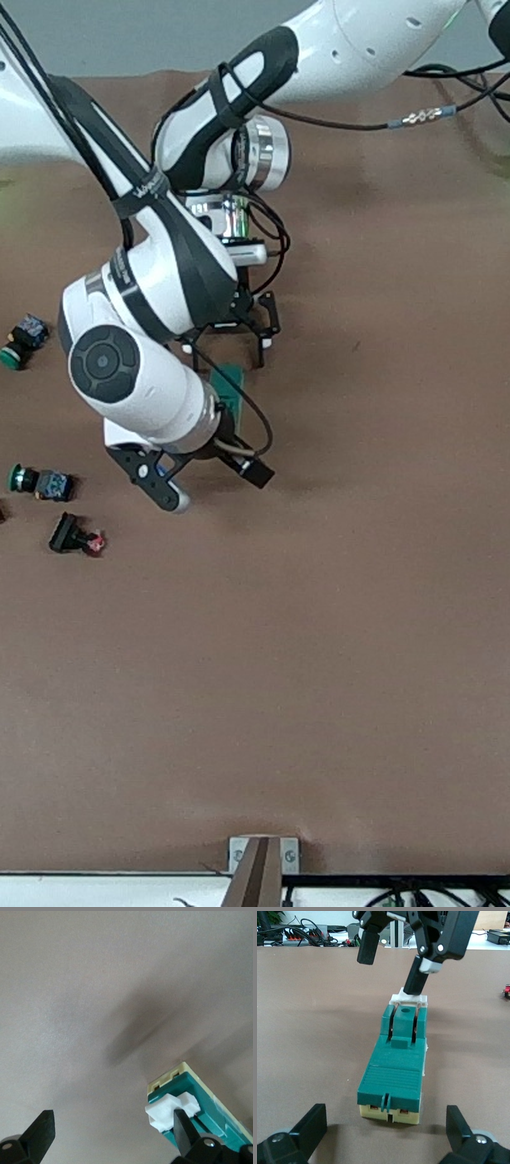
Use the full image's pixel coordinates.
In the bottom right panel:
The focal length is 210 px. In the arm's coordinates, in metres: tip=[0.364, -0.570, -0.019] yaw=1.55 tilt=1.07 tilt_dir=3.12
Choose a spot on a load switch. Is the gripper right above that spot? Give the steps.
Load switch: at (395, 1064)
Going straight down, the gripper lands at: (385, 1117)
Gap right in the image ≈ 0.008 m
Gap up in the image ≈ 0.022 m
Image right, in the arm's axes = (cos(yaw), sin(yaw)) = (cos(1.55), sin(1.55)) = (0.021, 1.000)
Image up, in the arm's axes = (-sin(yaw), cos(yaw)) = (-1.000, 0.021)
Move = gap right * image right + gap up * image up = 0.008 * (0.021, 1.000) + 0.022 * (-1.000, 0.021) = (-0.022, 0.008) m
Target = tip + move = (0.364, -0.570) + (-0.022, 0.008) = (0.342, -0.562) m
Distance to move = sqrt((-0.022)^2 + 0.008^2) = 0.023 m
Lined up (within 0.02 m)? 0.023 >= 0.02, so no
